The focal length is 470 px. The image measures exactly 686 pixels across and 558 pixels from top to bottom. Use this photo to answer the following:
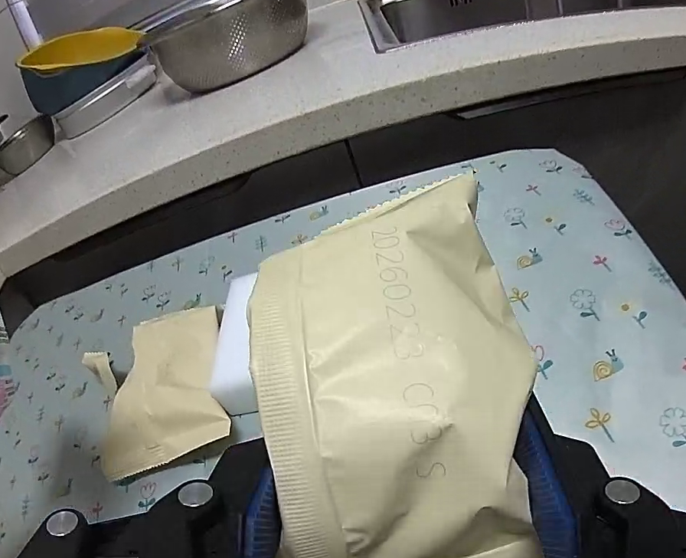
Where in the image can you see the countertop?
(331, 77)

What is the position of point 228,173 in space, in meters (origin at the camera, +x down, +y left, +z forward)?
(-0.107, 0.119, 0.471)

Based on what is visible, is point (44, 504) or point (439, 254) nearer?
point (439, 254)

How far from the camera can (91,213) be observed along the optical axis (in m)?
0.489

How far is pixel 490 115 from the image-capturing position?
44.6 centimetres

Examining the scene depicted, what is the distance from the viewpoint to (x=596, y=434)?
201 millimetres

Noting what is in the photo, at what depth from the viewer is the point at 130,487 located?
0.277m

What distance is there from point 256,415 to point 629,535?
253mm

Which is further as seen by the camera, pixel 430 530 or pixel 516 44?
pixel 516 44

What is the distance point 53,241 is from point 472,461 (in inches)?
22.84

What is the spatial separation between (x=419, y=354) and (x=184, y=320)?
10.70 inches

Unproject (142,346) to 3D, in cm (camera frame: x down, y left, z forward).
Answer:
(4.6, 14.2, 31.2)

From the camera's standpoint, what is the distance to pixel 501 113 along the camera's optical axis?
44.4 cm

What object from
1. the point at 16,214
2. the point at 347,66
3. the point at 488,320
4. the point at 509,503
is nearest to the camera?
the point at 509,503

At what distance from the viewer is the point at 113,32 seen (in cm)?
83.6

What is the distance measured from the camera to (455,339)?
96mm

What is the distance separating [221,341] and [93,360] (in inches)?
4.93

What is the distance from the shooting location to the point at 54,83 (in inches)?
27.05
